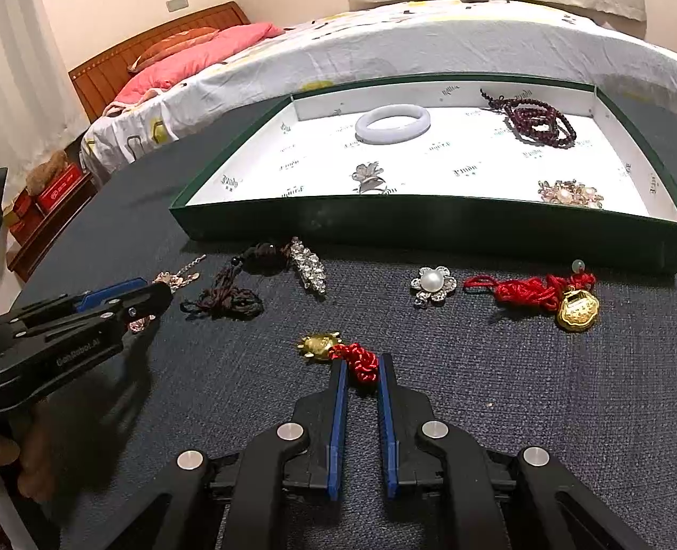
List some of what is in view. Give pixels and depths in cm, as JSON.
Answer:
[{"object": "red knot charm", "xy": [358, 358], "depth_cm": 12.8}]

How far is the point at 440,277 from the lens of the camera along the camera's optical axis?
14.3 cm

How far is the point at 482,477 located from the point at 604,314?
0.11 m

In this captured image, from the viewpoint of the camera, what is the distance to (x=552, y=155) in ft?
0.63

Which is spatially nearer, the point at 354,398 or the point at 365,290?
the point at 354,398

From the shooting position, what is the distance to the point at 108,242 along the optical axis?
1.030ft

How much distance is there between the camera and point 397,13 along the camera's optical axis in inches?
32.91

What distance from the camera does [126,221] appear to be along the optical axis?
33.0 centimetres

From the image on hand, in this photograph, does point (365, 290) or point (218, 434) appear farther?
point (365, 290)

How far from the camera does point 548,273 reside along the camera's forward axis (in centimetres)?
13.3

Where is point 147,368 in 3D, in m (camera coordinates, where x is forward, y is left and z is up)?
(0.168, 0.116, -0.055)

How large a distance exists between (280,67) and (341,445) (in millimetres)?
689

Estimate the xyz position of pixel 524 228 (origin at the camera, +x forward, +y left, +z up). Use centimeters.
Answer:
(12.9, -8.3, 2.2)

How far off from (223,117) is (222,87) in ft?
0.56

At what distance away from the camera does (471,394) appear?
4.39 inches

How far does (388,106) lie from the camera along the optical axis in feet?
0.95

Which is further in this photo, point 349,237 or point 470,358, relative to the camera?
point 349,237

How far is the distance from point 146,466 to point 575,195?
0.28 meters
